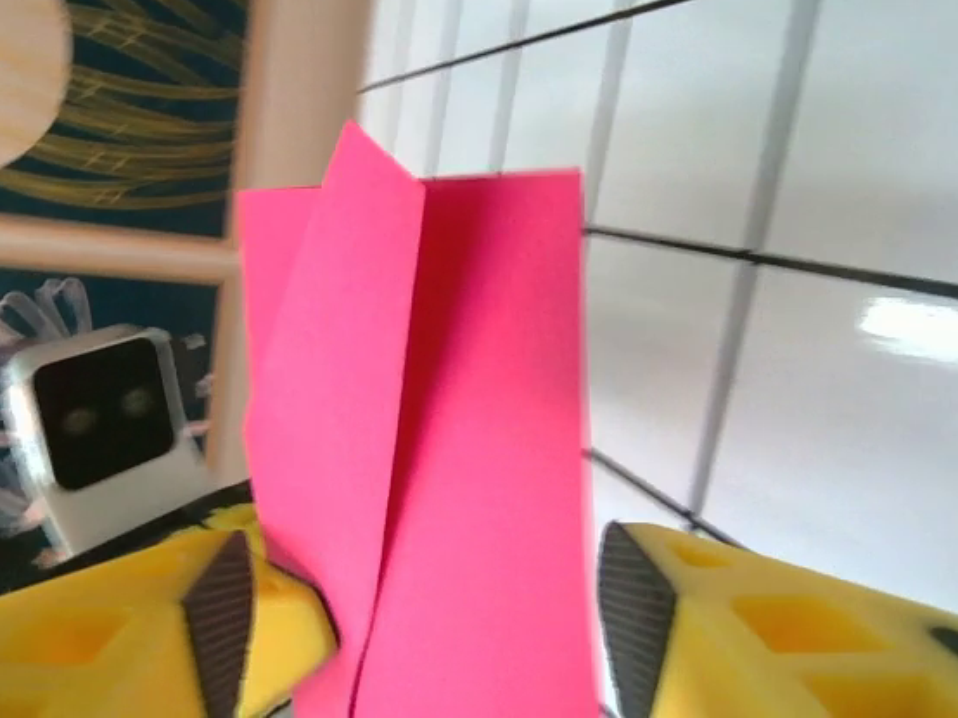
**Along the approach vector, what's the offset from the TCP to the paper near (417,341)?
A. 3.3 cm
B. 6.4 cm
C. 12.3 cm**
A

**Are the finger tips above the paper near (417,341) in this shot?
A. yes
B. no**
B

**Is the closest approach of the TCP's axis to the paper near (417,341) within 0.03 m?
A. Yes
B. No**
A

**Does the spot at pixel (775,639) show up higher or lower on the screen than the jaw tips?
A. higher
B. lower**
B

